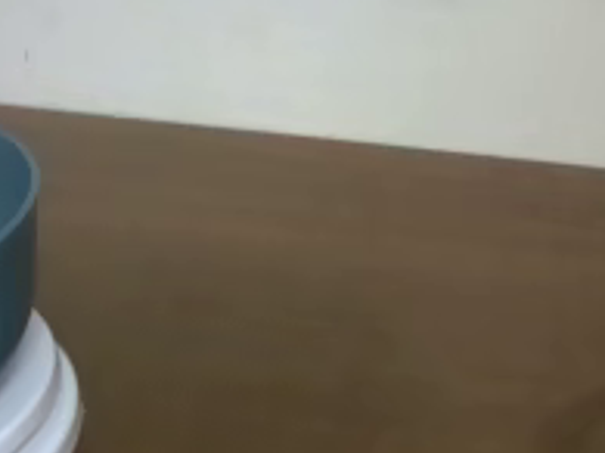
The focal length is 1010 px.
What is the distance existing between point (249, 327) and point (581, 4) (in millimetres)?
272

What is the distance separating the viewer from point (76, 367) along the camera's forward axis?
43.2 cm

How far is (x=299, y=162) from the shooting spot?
61.2 cm

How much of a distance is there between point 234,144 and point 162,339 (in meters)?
0.213

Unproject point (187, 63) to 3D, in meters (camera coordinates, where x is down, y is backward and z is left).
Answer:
(-0.099, -0.650, 0.066)

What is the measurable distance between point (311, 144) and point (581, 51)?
17.4 cm

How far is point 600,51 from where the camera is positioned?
22.55 inches

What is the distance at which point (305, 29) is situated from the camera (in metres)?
0.619

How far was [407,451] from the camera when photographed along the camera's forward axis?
1.230 feet

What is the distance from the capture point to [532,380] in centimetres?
41.2

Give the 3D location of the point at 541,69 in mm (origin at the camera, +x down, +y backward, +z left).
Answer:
(-93, -588, -142)

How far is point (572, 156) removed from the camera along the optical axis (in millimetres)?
605

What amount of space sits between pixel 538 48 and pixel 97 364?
0.311 metres

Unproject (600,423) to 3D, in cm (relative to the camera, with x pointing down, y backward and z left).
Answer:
(7.8, -38.4, -11.8)

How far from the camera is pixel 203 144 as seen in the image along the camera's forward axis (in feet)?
2.088

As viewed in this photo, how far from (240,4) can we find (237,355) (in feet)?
0.866

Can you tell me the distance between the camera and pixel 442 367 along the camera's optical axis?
422 mm
